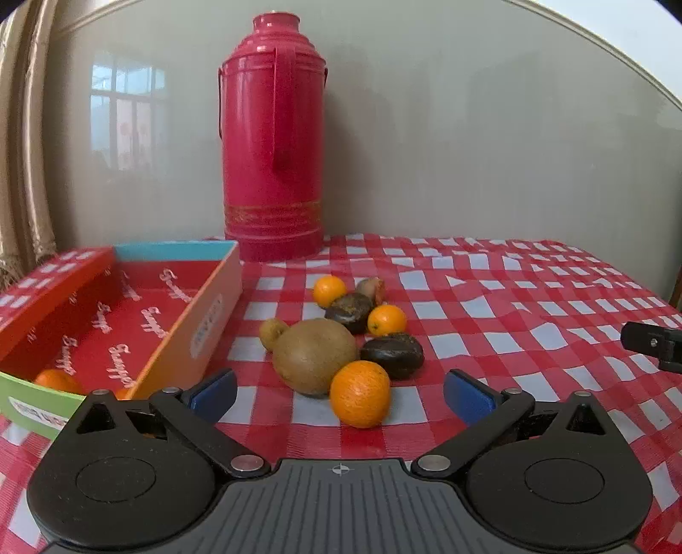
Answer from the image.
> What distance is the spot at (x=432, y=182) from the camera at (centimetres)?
53.9cm
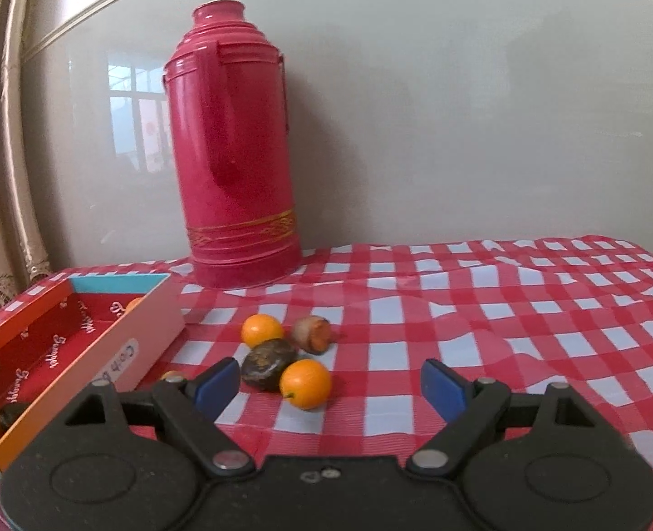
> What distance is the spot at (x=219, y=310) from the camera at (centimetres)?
34.7cm
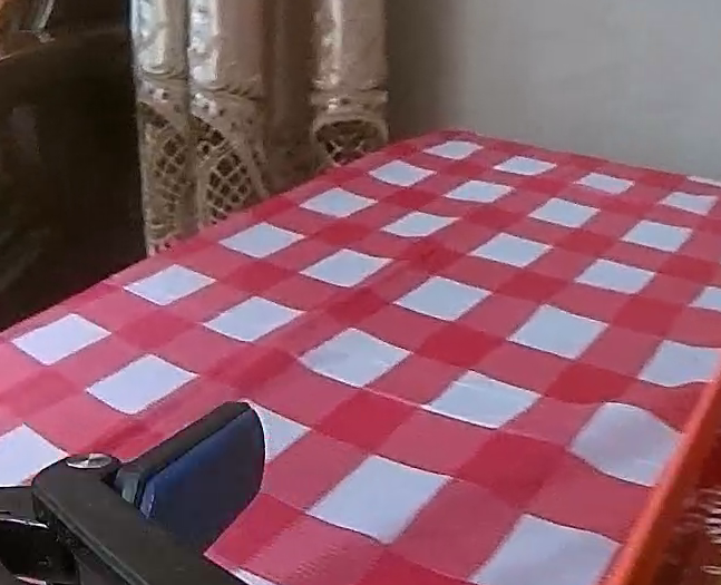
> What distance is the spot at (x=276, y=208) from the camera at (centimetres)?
47.3cm
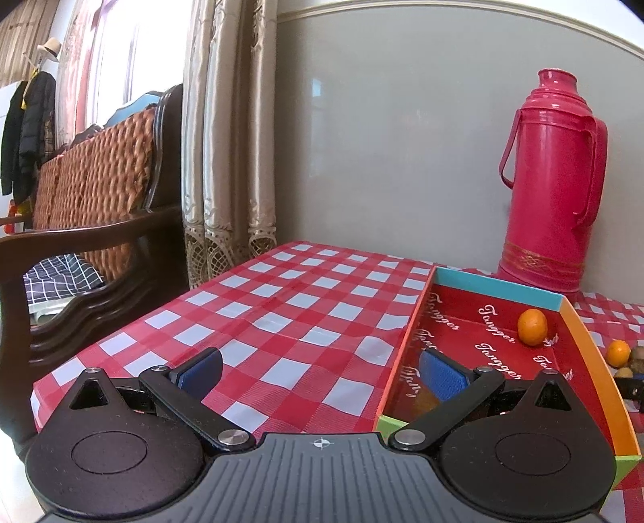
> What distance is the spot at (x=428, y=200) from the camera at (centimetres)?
52.9cm
